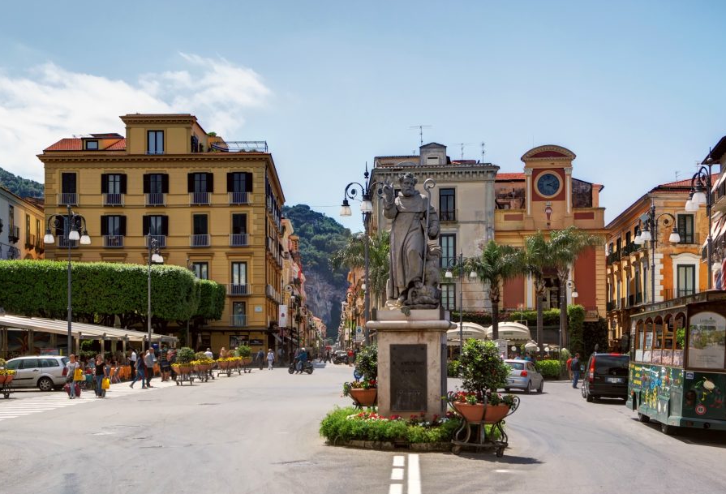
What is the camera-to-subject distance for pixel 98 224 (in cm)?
6986

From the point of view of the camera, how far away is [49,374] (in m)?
34.4

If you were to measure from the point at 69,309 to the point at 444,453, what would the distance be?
26.3 meters

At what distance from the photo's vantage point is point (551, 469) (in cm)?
1290

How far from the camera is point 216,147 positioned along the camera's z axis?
75.2m

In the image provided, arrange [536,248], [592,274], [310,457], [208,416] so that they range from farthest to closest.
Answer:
[592,274] > [536,248] > [208,416] > [310,457]

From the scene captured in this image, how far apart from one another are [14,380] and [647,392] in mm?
24270

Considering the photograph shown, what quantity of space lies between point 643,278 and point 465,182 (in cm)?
1458

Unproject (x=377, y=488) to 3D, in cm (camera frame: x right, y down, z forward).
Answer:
(18, 295, 1082)

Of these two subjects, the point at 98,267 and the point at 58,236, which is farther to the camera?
the point at 58,236

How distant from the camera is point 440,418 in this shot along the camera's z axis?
15220 mm

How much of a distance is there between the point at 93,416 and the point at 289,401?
716 centimetres

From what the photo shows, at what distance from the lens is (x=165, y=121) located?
70151 mm

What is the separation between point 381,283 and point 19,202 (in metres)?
28.5

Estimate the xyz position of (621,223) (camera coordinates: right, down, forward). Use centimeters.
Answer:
(2061, -187, 7088)

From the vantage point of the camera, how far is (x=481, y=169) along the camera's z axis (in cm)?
6629

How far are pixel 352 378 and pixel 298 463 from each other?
34.5 metres

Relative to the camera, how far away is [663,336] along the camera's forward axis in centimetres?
1947

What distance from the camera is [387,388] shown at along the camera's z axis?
15.4 meters

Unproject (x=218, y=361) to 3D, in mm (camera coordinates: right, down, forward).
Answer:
(-8594, 6808, 52767)

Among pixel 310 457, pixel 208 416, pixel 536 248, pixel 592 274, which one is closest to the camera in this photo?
pixel 310 457

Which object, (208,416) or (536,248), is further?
(536,248)

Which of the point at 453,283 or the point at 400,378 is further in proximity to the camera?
the point at 453,283
